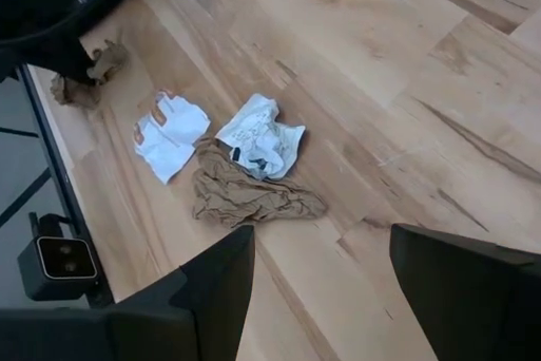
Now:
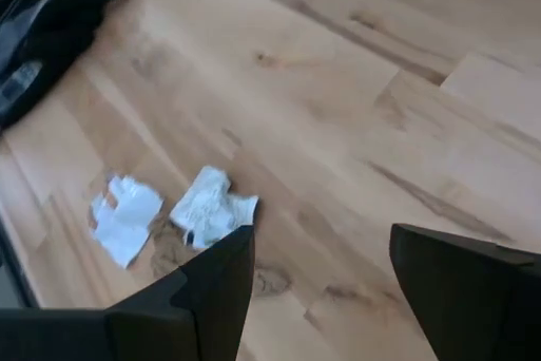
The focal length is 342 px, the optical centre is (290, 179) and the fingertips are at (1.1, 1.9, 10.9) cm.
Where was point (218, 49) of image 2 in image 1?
out of view
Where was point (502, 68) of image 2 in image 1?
out of view
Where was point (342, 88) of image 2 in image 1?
[404, 29]
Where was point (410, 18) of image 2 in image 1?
out of view
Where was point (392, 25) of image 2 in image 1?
out of view
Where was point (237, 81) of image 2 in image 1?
[297, 16]
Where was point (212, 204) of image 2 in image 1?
[260, 127]
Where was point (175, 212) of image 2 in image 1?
[222, 133]
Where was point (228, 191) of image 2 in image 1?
[276, 118]
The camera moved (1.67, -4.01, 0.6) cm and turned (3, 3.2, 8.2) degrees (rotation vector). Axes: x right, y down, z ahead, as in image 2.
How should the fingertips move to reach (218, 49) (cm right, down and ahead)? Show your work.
Same point in image 1: out of view, so can't triangulate
Estimated depth ≈ 32.3 cm
Right of the camera = (x − centre x) × depth / focal length = (218 − 290) × 32.3 / 342 = -6.8 cm
Down from the camera = (y − centre y) × depth / focal length = (49 − 179) × 32.3 / 342 = -12.3 cm
From the fingertips = (right, down, depth) − fingertips = (-6.8, -12.3, 32.3) − (1.1, 1.9, 10.9) = (-7.9, -14.2, 21.4) cm
Between the fingers? no
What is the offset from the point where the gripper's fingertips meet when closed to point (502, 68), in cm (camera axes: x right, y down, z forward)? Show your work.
Same point in image 1: out of view, so can't triangulate
Estimated depth ≈ 22.1 cm
Right of the camera ≈ 13.9 cm
Down from the camera ≈ -7.2 cm
From the fingertips = (right, down, depth) − fingertips = (13.9, -7.2, 22.1) − (1.1, 1.9, 10.9) = (12.8, -9.1, 11.2) cm
Between the fingers? no
